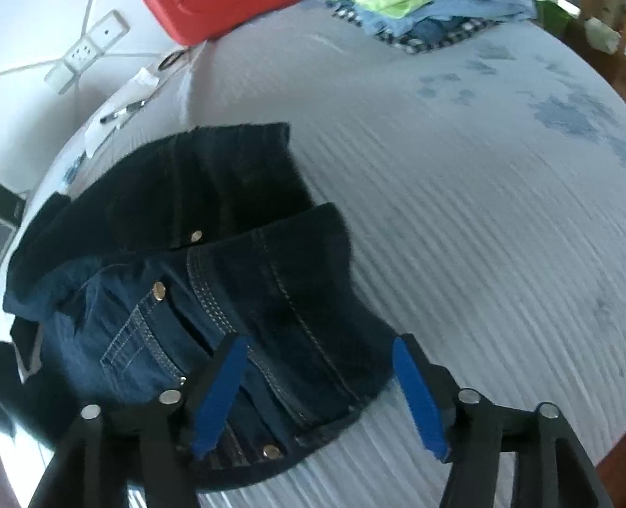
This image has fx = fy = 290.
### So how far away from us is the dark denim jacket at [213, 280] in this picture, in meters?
Roughly 0.140 m from the viewpoint.

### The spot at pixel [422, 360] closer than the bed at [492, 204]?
yep

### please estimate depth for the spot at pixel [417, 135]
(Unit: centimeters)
The spot at pixel [417, 135] sits about 20.9 cm away.

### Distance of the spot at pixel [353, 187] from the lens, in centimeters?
The spot at pixel [353, 187] sits about 20.8 cm away.

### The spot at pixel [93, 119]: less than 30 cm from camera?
nope

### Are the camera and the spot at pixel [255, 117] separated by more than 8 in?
yep

